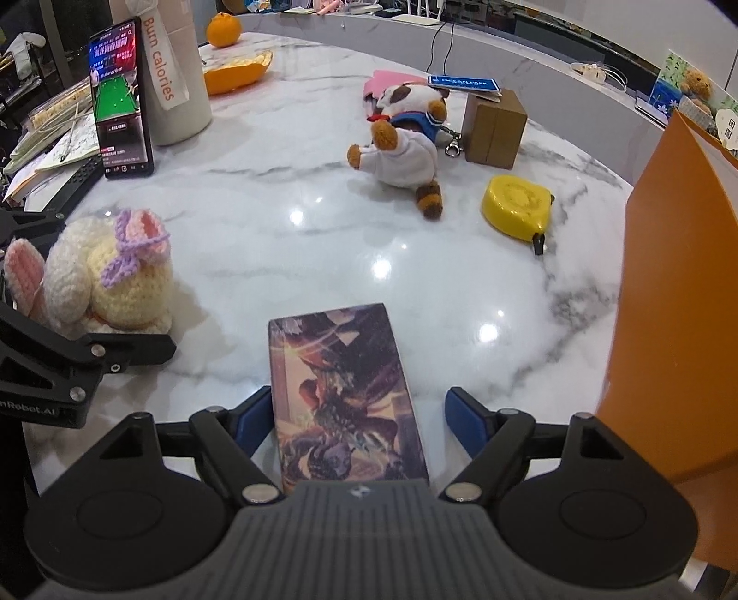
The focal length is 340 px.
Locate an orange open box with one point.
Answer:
[678,286]

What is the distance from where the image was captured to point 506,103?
23.0 cm

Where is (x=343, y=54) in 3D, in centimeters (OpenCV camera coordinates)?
(-3.3, -42.2, 45.8)

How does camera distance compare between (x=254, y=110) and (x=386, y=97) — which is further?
(x=254, y=110)

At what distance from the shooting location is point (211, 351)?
0.17 metres

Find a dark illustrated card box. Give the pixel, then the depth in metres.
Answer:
(346, 393), 0.124 metres

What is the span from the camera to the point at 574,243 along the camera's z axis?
0.737ft

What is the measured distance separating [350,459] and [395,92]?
0.821ft

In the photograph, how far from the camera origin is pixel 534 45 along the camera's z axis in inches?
39.04

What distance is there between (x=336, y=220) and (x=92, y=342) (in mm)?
167

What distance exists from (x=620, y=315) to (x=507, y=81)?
4.062 ft

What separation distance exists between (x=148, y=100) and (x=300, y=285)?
256 millimetres

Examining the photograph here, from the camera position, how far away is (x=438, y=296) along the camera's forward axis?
0.20 meters

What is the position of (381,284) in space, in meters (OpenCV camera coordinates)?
(0.010, -0.015, 0.199)

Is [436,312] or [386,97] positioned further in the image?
[386,97]

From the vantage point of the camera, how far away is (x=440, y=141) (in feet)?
0.94

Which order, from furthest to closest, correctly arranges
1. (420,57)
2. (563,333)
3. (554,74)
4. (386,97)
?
(420,57)
(554,74)
(386,97)
(563,333)

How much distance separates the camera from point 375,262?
0.682ft

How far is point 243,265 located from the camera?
0.678ft
